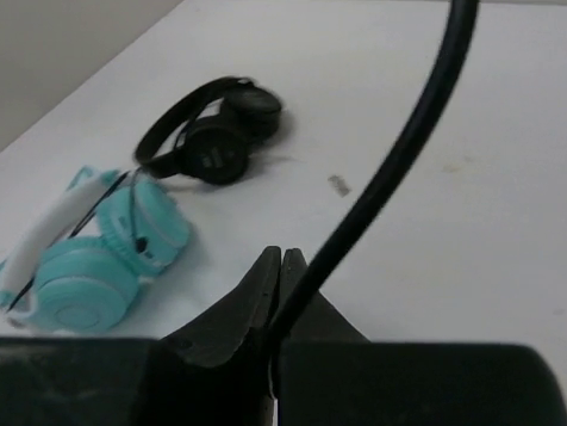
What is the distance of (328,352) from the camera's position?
33mm

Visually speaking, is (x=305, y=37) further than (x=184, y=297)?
Yes

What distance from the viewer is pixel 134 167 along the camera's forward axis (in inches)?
21.98

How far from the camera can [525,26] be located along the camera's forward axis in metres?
0.480

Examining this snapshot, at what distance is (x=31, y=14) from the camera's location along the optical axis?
690 millimetres

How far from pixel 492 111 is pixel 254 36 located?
0.381 meters

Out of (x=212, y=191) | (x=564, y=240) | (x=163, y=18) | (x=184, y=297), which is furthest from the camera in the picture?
(x=163, y=18)

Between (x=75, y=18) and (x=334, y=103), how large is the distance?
485mm

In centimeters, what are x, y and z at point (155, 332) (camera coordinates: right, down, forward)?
(-10.6, 9.9, 39.4)

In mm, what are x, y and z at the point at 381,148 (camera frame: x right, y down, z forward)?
(93, -61, 439)

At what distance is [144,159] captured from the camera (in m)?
0.532

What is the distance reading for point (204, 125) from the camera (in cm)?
44.4

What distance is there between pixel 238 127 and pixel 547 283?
0.296m

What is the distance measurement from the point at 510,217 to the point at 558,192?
4.2cm

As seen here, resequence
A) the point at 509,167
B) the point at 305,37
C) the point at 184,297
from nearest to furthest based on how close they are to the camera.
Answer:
1. the point at 509,167
2. the point at 184,297
3. the point at 305,37

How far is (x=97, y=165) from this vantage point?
0.592 metres

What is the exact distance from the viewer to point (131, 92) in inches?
27.07

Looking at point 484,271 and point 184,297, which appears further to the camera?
point 184,297

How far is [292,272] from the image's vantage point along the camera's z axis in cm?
12.0

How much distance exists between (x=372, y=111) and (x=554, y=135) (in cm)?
17.2

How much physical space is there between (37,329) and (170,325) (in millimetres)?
138

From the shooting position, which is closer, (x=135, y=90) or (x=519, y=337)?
(x=519, y=337)

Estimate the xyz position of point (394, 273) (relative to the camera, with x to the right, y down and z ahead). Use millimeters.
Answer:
(84, 46, 351)
